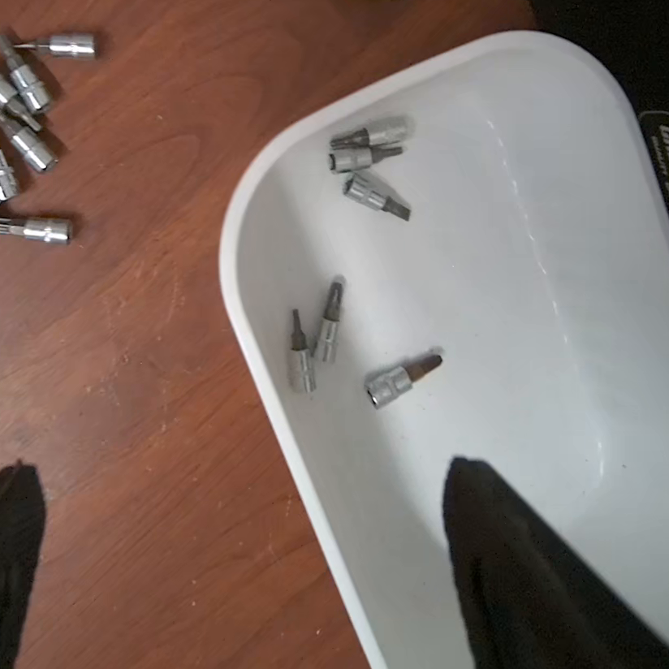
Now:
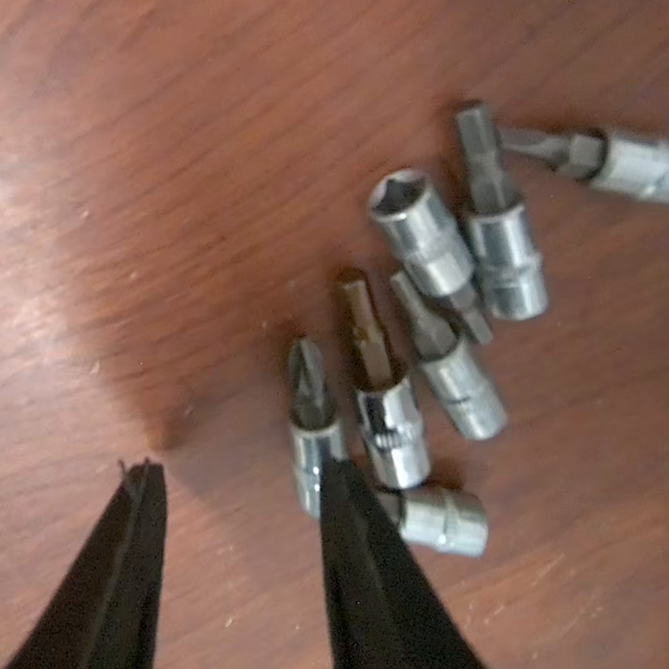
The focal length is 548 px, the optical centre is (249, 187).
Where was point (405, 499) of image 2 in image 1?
[26, 219]
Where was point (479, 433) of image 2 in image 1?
[39, 166]
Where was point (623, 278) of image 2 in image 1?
[107, 101]
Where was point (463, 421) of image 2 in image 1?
[30, 162]
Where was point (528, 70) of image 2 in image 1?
[27, 22]
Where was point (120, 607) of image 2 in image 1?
on the gripper
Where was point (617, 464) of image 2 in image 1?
[151, 201]
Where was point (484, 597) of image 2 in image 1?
[114, 297]
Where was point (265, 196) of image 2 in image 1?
out of view
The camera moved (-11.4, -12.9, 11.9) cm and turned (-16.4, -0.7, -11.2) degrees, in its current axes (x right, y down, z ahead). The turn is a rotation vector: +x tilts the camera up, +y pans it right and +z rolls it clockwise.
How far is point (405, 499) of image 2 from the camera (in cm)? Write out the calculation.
Match in image 1: (26, 219)
Lens distortion: small, but non-square pixels can throw off triangulation
Depth ≈ 10.7 cm
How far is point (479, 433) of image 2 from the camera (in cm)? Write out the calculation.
Match in image 1: (39, 166)
Lens distortion: small, but non-square pixels can throw off triangulation
Depth ≈ 9.7 cm
